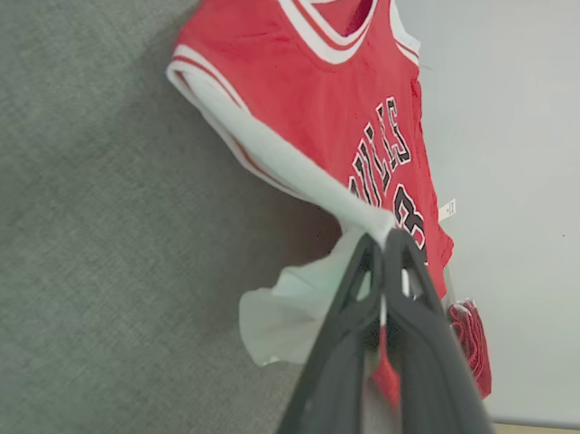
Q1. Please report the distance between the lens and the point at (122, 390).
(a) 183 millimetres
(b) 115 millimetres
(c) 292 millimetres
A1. a

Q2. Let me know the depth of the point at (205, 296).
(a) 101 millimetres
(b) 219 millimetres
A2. b

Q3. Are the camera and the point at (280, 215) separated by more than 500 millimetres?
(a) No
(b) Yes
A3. a

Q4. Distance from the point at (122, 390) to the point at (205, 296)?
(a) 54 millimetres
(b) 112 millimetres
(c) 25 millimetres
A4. a

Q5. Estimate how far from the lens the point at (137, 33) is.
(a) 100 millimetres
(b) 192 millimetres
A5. b

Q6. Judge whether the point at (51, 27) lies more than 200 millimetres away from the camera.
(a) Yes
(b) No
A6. b

